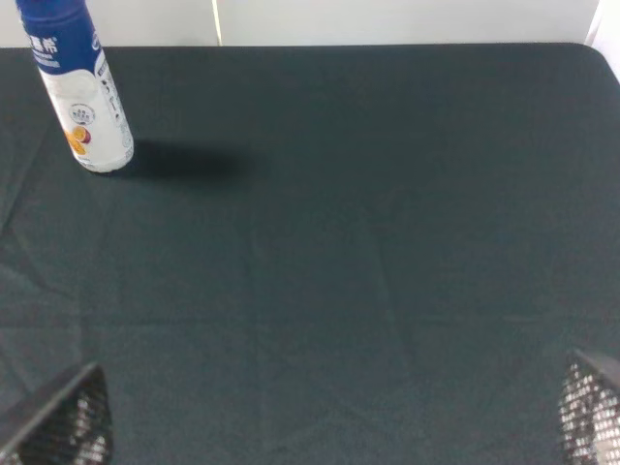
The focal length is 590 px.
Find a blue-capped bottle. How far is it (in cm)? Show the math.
Pixel: (77, 92)
Opposite edges: (48, 91), (109, 69)
Size in the image = sqrt((109 - 48)^2 + (91 - 69)^2) = 65 px
Real size ≈ 4.8 cm
Distance = focal length * real size / size in the image = 590 * 4.8 / 65 = 43.6 cm
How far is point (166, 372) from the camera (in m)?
0.392
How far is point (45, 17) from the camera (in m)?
0.400
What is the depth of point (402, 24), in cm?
64.7
